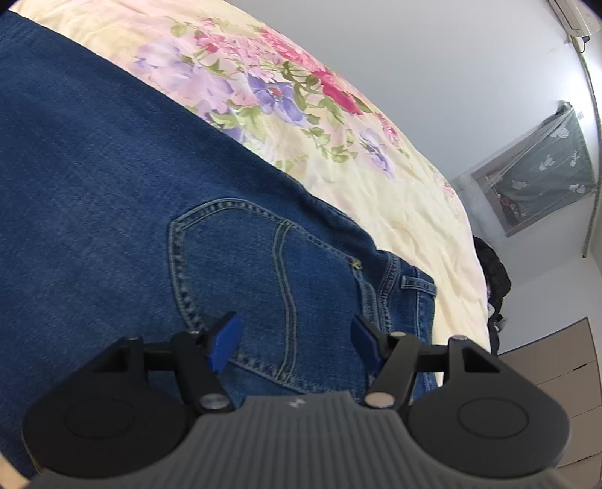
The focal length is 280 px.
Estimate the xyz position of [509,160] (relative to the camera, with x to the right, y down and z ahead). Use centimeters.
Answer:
(151.9, -66.8, 154.0)

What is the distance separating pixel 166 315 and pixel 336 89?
477mm

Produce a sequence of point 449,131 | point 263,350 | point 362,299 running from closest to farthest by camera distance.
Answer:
point 263,350 < point 362,299 < point 449,131

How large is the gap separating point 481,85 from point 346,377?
187.3 cm

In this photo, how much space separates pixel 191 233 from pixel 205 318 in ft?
0.191

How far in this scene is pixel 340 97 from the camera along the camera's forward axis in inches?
17.52

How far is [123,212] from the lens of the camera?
0.492 feet

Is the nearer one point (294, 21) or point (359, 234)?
point (359, 234)

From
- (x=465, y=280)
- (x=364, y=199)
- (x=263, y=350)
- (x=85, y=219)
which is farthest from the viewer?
(x=465, y=280)

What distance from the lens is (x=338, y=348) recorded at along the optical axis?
20.4cm

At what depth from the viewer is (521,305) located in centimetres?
218.9

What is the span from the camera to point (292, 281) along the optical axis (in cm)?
21.3

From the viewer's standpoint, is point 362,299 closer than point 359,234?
Yes

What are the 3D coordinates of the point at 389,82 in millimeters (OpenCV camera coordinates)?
(538, -1022, 1405)

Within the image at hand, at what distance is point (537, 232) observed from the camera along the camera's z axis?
1.857 metres

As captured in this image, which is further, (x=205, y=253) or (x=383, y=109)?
(x=383, y=109)

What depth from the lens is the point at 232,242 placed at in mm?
198

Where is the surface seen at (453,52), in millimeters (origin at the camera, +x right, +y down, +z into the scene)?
(899, -1169, 1141)

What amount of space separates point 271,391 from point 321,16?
5.738 ft

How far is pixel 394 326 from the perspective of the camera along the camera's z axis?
252mm

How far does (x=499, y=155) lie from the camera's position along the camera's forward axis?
1.543 metres

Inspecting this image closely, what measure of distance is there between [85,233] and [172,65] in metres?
0.235

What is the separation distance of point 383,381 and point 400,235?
34.0cm
